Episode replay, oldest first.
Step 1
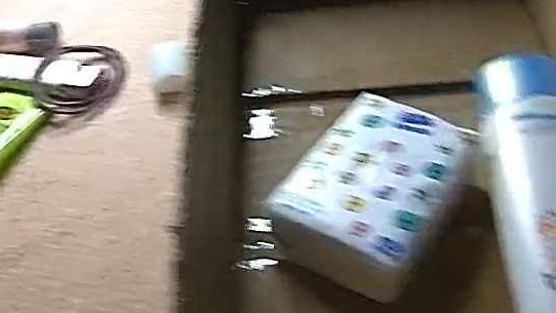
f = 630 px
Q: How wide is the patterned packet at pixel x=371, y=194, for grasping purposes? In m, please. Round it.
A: 0.06
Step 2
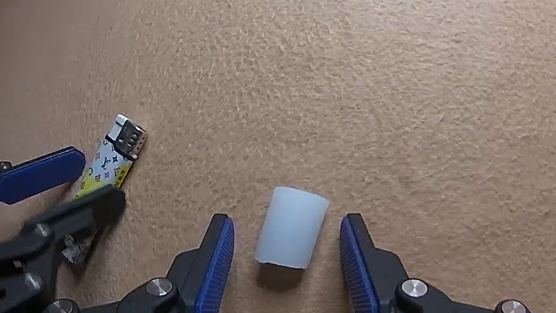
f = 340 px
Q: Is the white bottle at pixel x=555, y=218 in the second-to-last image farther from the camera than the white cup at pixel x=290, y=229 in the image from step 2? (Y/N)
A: Y.
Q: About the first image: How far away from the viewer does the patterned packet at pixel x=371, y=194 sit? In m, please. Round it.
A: 0.22
